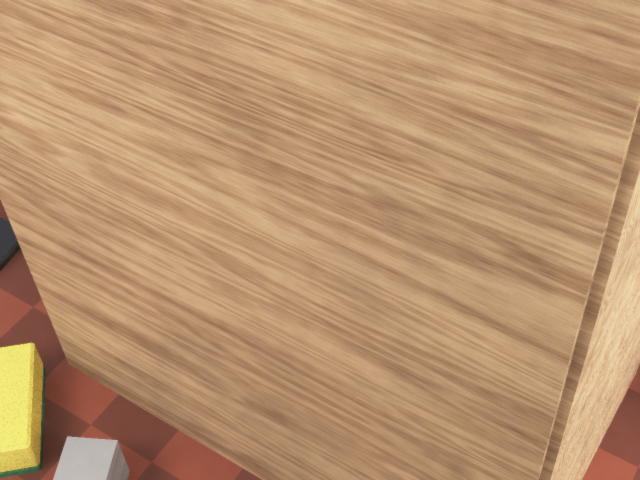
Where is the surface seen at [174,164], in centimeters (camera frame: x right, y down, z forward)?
(-6.6, -3.4, 42.6)

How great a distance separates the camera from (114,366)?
2.099 feet

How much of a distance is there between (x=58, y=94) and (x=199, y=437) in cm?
28.3

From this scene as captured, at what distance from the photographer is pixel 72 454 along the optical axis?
1.951ft

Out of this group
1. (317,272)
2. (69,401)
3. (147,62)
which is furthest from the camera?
(69,401)

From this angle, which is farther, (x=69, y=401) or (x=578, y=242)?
(x=69, y=401)

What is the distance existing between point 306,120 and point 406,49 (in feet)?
0.21

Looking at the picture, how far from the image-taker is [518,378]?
1.258 feet

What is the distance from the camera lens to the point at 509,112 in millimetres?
294

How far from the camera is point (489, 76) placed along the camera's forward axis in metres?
0.29

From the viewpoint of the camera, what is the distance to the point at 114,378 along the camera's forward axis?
655mm

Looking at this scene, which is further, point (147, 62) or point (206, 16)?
point (147, 62)

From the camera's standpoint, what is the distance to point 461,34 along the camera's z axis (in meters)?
0.28

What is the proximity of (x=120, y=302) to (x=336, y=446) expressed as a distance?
0.512 feet

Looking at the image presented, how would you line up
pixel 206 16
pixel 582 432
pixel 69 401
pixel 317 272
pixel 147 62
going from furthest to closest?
pixel 69 401 > pixel 582 432 > pixel 317 272 > pixel 147 62 > pixel 206 16

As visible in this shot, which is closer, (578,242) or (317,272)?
(578,242)

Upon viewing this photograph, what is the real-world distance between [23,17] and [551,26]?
25.3 cm

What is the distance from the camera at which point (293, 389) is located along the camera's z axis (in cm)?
50.7

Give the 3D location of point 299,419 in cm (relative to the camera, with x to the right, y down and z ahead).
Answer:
(-1.2, 10.1, 52.8)

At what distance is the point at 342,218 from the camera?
0.38 meters

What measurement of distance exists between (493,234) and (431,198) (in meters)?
0.03

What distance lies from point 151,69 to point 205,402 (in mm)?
266

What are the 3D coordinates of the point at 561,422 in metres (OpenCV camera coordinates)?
(0.101, 0.077, 0.393)
